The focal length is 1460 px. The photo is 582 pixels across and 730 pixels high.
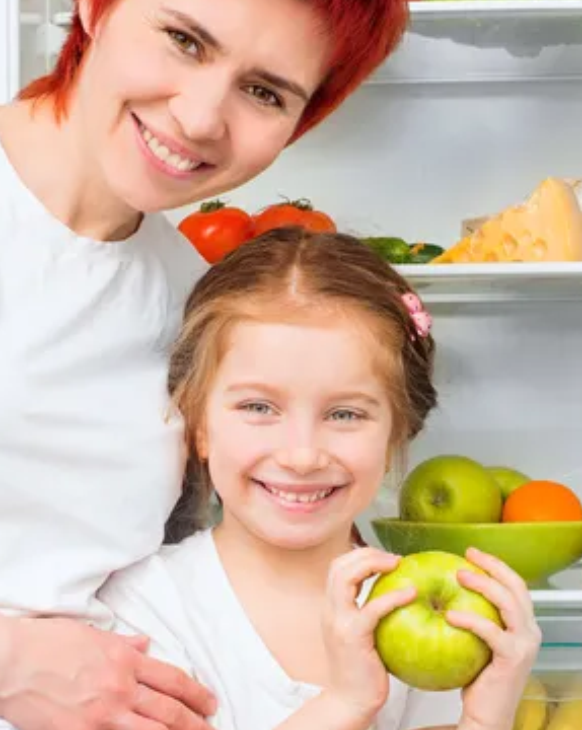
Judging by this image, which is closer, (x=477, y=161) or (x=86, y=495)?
(x=86, y=495)

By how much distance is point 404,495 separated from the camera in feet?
5.84

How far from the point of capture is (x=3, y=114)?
123 centimetres

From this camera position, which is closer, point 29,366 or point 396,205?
point 29,366

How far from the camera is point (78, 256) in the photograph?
121cm

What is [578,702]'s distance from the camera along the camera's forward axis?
1712 millimetres

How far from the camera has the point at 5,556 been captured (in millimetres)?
1129

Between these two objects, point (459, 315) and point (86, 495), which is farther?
point (459, 315)

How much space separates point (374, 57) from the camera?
121 cm

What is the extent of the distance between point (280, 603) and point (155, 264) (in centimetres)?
32

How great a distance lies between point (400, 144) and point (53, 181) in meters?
0.99

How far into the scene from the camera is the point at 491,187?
2.10 m

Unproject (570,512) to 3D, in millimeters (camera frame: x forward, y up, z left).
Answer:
(1725, -173, -329)

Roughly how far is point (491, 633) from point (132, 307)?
427 millimetres

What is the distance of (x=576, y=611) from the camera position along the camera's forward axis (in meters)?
1.79

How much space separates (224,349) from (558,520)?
623 mm

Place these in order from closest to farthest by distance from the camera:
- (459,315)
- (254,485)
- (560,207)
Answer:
(254,485) < (560,207) < (459,315)

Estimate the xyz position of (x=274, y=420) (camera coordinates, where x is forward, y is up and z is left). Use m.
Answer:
(1.22, -0.05, 0.01)

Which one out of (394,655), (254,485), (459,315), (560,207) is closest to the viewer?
(394,655)

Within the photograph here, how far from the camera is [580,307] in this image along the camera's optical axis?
210 centimetres

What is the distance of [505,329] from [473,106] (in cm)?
32

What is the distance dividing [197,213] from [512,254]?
1.26ft

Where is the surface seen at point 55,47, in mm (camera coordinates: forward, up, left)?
(1738, 376, 279)
